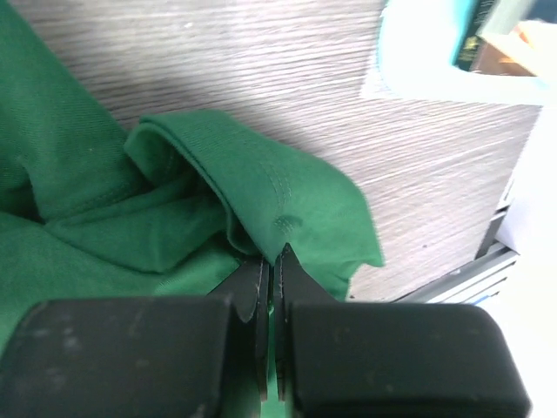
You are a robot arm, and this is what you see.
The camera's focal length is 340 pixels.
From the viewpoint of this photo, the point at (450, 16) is 0.179 m away.
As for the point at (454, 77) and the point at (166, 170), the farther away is the point at (454, 77).
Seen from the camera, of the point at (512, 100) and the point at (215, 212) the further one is the point at (512, 100).
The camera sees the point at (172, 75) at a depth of 0.132 m.
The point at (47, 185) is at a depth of 0.114 m.
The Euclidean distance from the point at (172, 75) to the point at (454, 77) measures 0.167 m.
